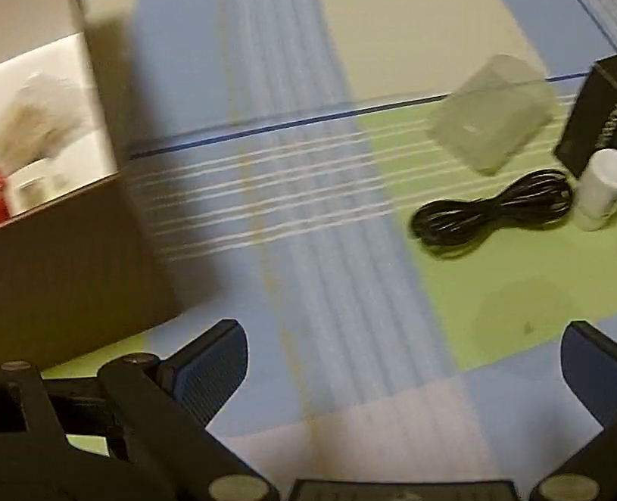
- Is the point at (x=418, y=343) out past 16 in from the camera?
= no
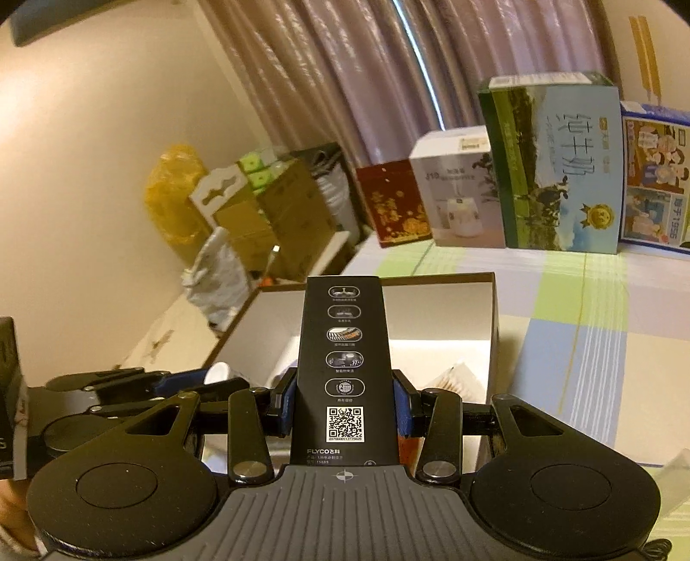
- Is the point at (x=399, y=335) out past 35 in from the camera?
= no
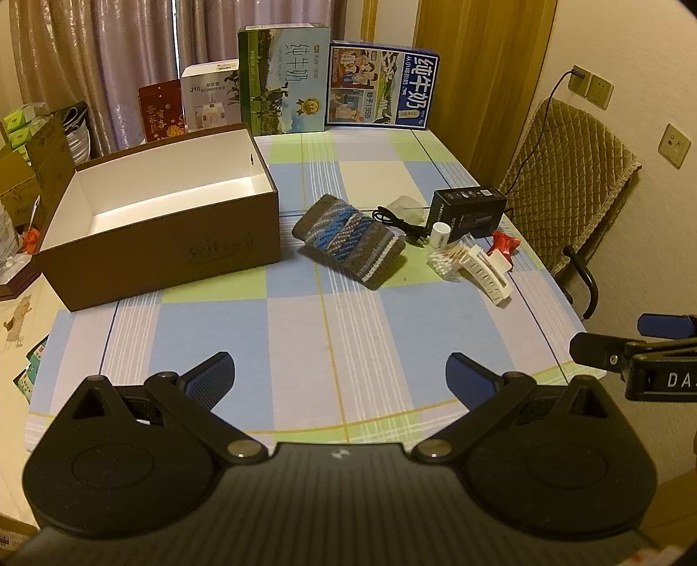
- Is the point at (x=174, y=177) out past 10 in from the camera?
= yes
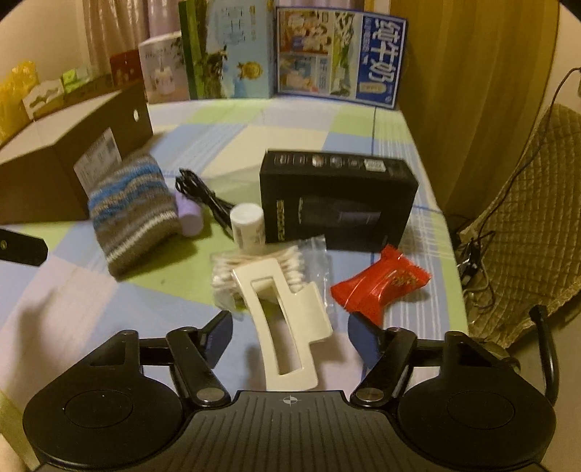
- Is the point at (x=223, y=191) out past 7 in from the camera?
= yes
